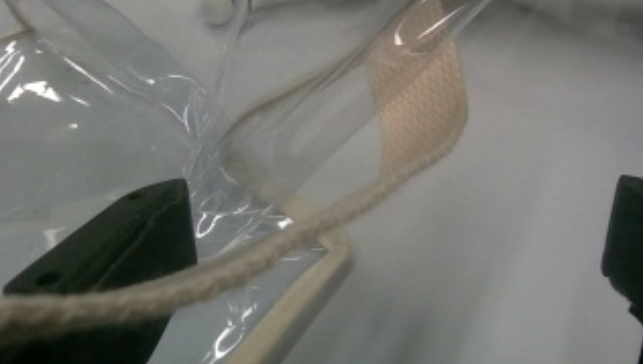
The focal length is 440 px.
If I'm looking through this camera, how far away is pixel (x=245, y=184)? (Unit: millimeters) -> It's 192 mm away.
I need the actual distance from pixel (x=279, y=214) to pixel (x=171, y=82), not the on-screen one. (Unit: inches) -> Somewhere around 4.5 in.
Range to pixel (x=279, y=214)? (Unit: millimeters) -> It's about 184 mm away.
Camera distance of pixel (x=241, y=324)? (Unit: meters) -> Roughly 0.160 m.
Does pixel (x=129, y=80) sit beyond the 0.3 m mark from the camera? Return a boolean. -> false
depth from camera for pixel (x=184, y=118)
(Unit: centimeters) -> Its depth is about 23.1 cm.
